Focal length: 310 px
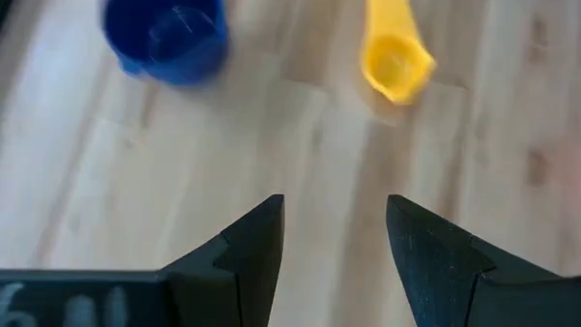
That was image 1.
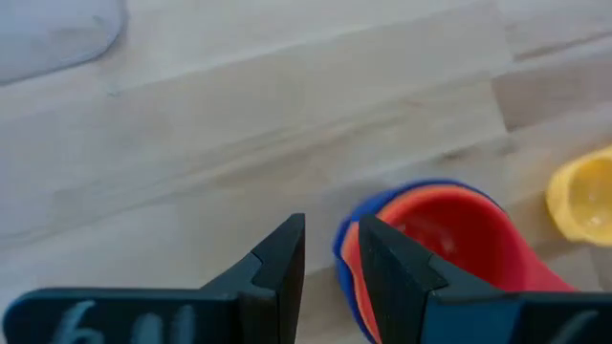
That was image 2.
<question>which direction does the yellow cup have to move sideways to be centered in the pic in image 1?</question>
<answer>Left.</answer>
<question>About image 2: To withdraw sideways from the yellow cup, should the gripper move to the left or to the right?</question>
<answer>Left.</answer>
